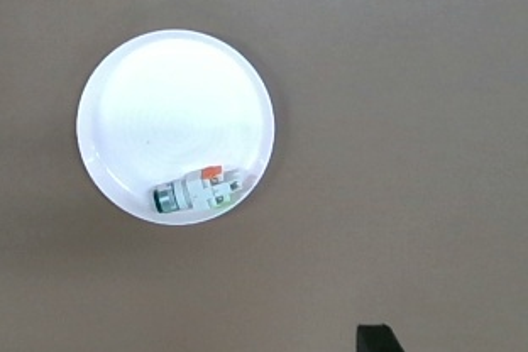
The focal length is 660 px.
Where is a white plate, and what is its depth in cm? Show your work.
Location: (175, 104)
Edges: (77, 127), (273, 127)
Size in the image = 273 − 77 = 196 px
True size ≈ 18.5 cm
Distance = focal length × true size ÷ size in the image = 660 × 18.5 ÷ 196 = 62.3 cm
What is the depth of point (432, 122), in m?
0.624
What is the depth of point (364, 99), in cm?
62.3
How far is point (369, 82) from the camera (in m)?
0.621
